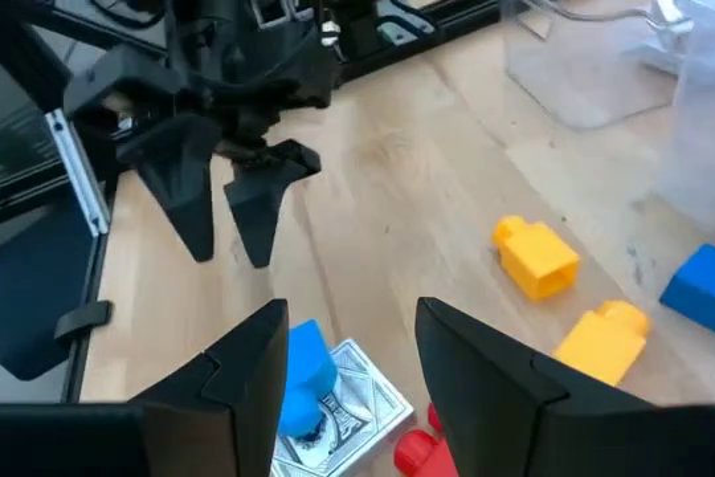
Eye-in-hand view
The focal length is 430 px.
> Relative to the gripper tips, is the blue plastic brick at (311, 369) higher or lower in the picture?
Lower.
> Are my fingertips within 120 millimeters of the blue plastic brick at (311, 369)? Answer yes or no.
No.
